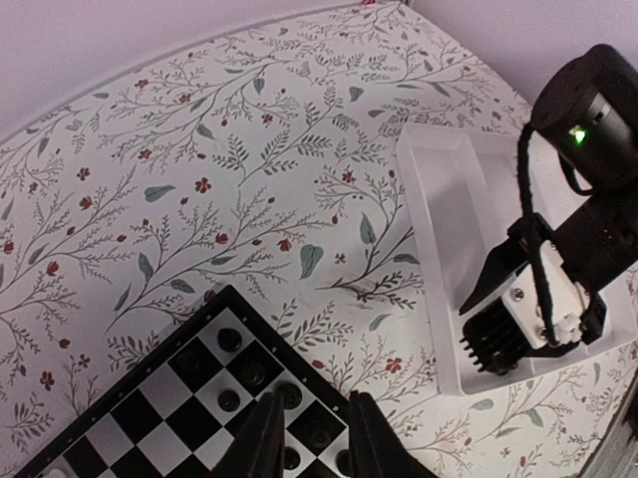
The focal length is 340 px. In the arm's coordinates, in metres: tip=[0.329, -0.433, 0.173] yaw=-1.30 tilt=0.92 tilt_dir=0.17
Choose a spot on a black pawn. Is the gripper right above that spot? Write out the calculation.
Black pawn: pixel (229, 339)
Going straight down, the gripper lands at: (290, 399)
Error right in the image: about -0.046 m
Error up in the image: about 0.042 m
Image right, in the arm's axes = (cos(yaw), sin(yaw)) = (cos(-1.30), sin(-1.30)) = (0.267, -0.964)
Image up, in the arm's axes = (-sin(yaw), cos(yaw)) = (0.964, 0.267)
Move = error right * image right + error up * image up = -0.046 * (0.267, -0.964) + 0.042 * (0.964, 0.267) = (0.028, 0.056) m
Goal = tip + move = (0.329, -0.433) + (0.028, 0.056) = (0.357, -0.377) m
Length of the move = sqrt(0.028^2 + 0.056^2) = 0.063 m
Lined up (within 0.02 m)? 0.063 >= 0.02, so no
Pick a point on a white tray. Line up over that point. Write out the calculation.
White tray: pixel (457, 171)
Going straight down, the gripper lands at: (290, 399)
Error right in the image: about 0.177 m
Error up in the image: about 0.228 m
Image right, in the arm's axes = (cos(yaw), sin(yaw)) = (cos(-1.30), sin(-1.30)) = (0.267, -0.964)
Image up, in the arm's axes = (-sin(yaw), cos(yaw)) = (0.964, 0.267)
Move = error right * image right + error up * image up = 0.177 * (0.267, -0.964) + 0.228 * (0.964, 0.267) = (0.267, -0.110) m
Goal = tip + move = (0.329, -0.433) + (0.267, -0.110) = (0.596, -0.543) m
Length of the move = sqrt(0.267^2 + (-0.110)^2) = 0.289 m
Lined up before moving (within 0.02 m)? 0.289 >= 0.02, so no
